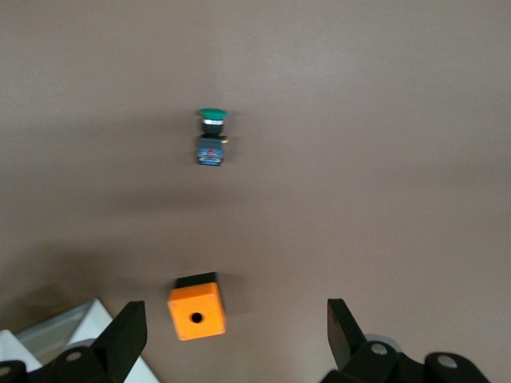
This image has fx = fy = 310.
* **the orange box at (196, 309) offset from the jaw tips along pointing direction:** 30.3 cm
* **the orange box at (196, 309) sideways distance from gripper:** left by 8.2 cm
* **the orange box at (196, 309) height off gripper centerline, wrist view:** down by 15.9 cm
